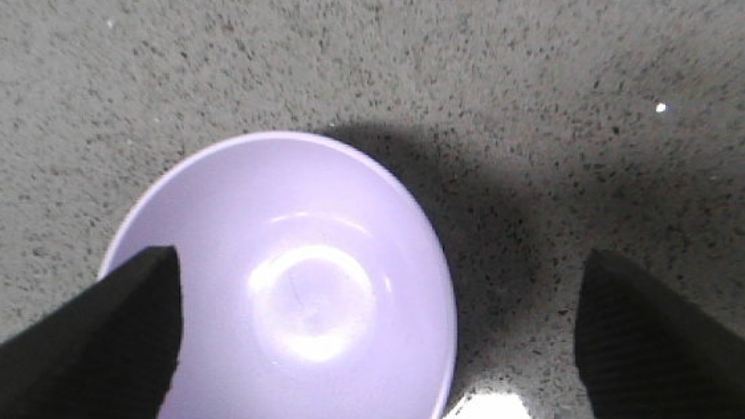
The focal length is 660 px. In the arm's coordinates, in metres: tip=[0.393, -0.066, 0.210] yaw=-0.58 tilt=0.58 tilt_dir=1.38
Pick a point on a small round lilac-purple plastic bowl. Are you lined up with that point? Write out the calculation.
Small round lilac-purple plastic bowl: at (320, 346)
Going straight down, the gripper lands at: (445, 277)
Gap right in the image ≈ -0.055 m
Gap up in the image ≈ -0.030 m
Image right, in the arm's axes = (cos(yaw), sin(yaw)) = (cos(-0.58), sin(-0.58)) = (0.836, -0.548)
Image up, in the arm's axes = (-sin(yaw), cos(yaw)) = (0.548, 0.836)
Move = gap right · image right + gap up · image up = -0.055 · (0.836, -0.548) + (-0.030) · (0.548, 0.836) = (-0.062, 0.005) m
New position = tip + move = (0.393, -0.066) + (-0.062, 0.005) = (0.331, -0.061) m
Distance to move = √((-0.062)² + 0.005²) = 0.062 m
Lined up (within 0.02 m)? 0.062 ≥ 0.02, so no
